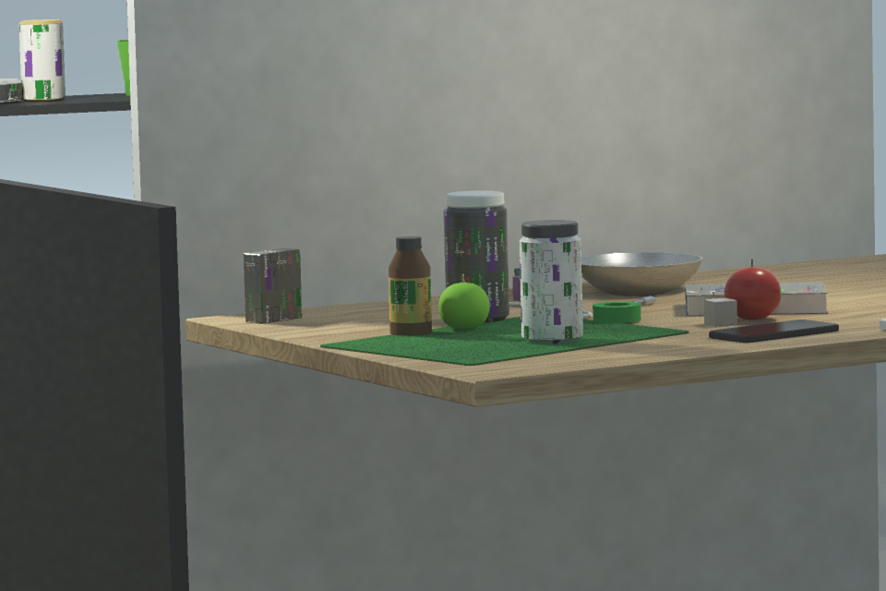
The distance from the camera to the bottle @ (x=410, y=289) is 4.29 m.
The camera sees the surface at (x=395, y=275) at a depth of 4.29 m.
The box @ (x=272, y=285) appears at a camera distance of 4.47 m.
